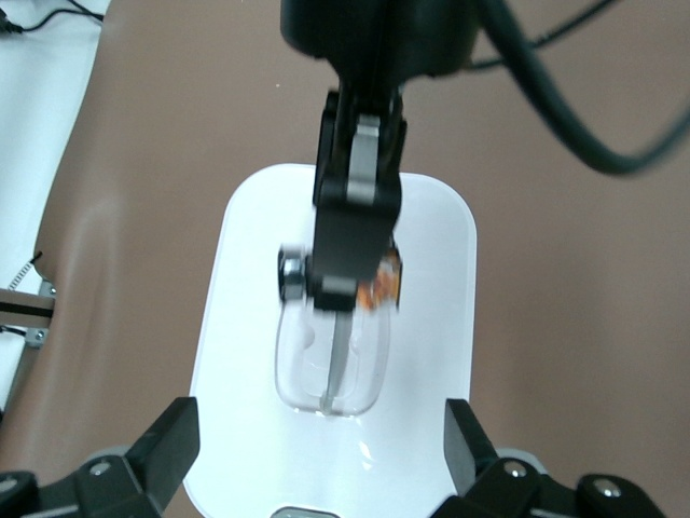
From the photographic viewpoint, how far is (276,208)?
39.3 centimetres

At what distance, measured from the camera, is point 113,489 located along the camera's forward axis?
0.096 m

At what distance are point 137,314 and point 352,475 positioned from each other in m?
0.355

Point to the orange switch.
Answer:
(378, 283)

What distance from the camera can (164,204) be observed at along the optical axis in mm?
569

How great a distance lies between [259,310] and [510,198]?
0.358 meters

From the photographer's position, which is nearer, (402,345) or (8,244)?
(402,345)

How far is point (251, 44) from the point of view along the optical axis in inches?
24.34

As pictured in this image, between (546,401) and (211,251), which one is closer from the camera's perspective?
(546,401)

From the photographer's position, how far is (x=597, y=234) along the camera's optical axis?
52.3cm

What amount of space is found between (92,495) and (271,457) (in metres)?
0.273

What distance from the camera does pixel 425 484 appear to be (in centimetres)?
33.3

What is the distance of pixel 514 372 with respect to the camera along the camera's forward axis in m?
0.493

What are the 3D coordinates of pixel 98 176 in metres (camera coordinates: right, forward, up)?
(-0.352, 0.584, 0.123)

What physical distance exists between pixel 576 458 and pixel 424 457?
24.4 cm

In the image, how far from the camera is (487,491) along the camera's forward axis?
9.5cm

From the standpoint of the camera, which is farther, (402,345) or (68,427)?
(68,427)

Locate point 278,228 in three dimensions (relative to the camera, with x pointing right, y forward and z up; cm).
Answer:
(-6.5, 38.8, 3.3)
